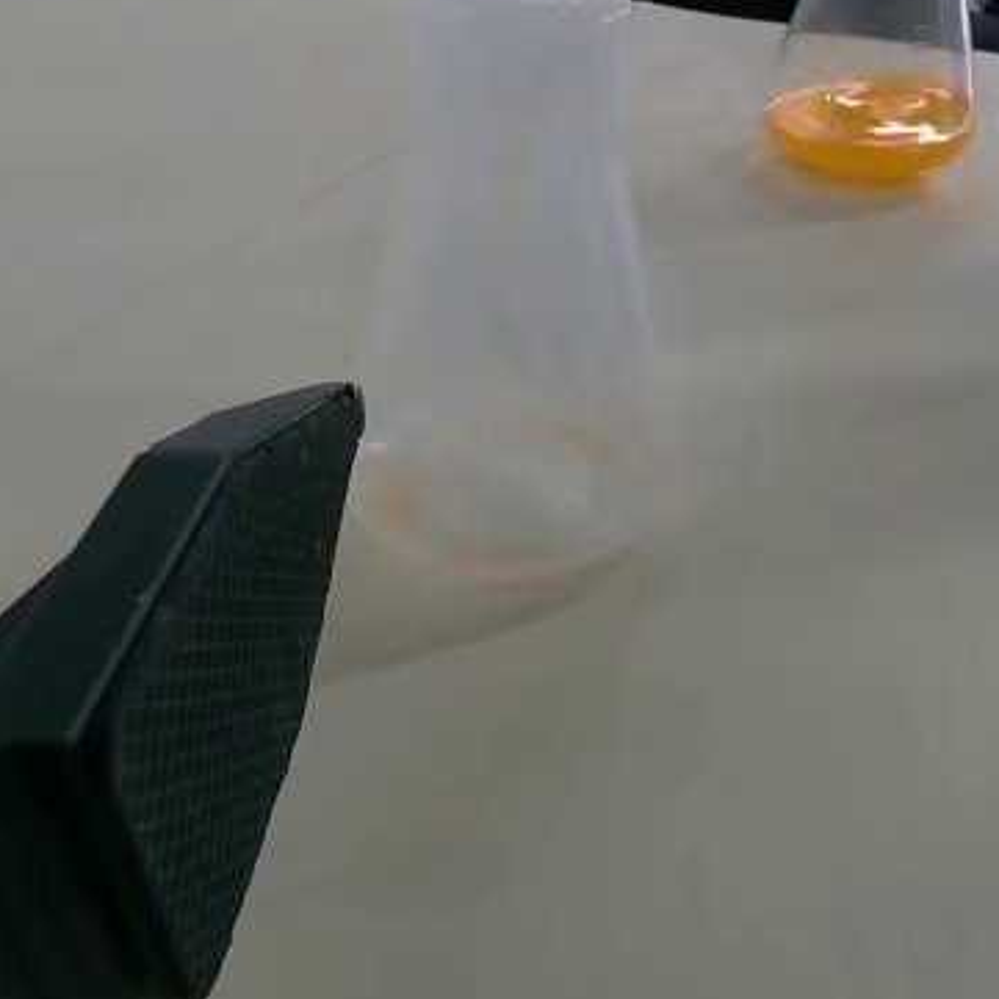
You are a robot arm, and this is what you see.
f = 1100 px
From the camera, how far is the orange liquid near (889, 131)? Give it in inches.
Roughly 17.8 in
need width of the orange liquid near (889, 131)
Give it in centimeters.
Roughly 4.2 cm
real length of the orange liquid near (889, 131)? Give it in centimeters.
Roughly 8.2 cm
